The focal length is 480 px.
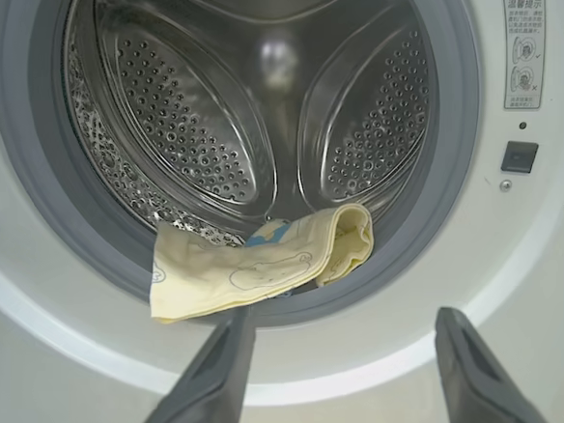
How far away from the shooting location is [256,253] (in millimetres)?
444

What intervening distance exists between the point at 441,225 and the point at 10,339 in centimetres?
37.1

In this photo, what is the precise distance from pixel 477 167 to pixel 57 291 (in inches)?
13.86

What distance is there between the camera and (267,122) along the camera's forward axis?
0.438m

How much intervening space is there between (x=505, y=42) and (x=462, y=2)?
1.55 inches

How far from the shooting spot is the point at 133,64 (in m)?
0.436

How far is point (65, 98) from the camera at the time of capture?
422mm

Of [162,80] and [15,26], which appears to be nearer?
[15,26]

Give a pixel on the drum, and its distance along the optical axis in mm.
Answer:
[246, 89], 433 mm

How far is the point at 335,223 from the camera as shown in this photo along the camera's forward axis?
39.7 centimetres

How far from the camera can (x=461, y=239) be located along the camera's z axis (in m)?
0.361

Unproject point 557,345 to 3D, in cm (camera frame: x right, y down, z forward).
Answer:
(23.6, 11.4, 37.4)

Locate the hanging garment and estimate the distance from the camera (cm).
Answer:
[256,264], 42.8 cm

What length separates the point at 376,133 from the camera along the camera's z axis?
39.6 cm

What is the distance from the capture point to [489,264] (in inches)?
14.24

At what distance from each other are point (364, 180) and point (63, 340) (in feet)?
0.963

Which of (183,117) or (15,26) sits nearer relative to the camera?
(15,26)

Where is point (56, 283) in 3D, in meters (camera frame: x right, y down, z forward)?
(-0.185, 0.060, 0.411)
